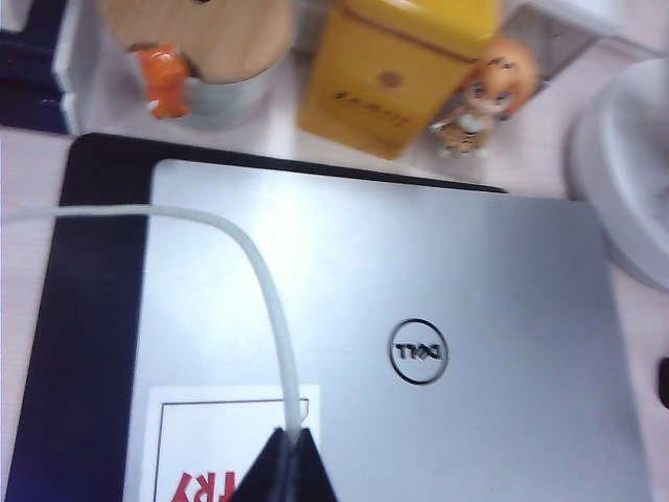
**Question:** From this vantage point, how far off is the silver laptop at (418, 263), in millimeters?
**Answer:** approx. 314 millimeters

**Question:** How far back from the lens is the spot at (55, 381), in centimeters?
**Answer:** approx. 25.3 centimeters

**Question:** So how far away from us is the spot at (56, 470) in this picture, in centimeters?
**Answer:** approx. 24.1 centimeters

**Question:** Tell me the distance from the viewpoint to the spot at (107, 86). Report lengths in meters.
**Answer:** approx. 0.312 meters

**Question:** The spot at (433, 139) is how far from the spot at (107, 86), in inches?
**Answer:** approx. 9.3 inches

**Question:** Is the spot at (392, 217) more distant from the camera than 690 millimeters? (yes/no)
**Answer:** no

